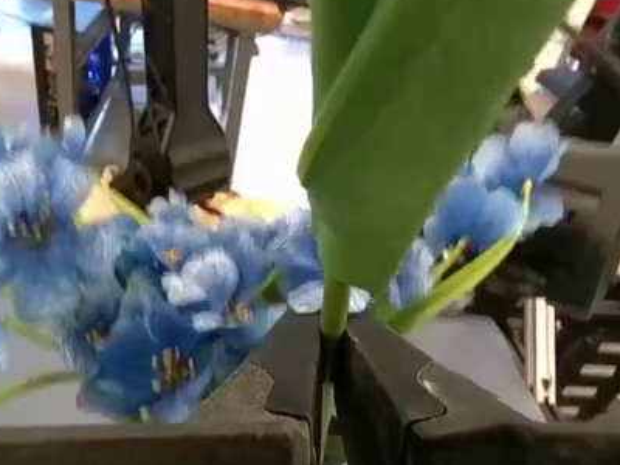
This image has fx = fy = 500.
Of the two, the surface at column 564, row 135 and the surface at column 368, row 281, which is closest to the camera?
The nearer one is the surface at column 368, row 281.
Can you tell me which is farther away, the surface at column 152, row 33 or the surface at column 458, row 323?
The surface at column 458, row 323 is further.
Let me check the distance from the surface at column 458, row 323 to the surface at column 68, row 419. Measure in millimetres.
384 mm
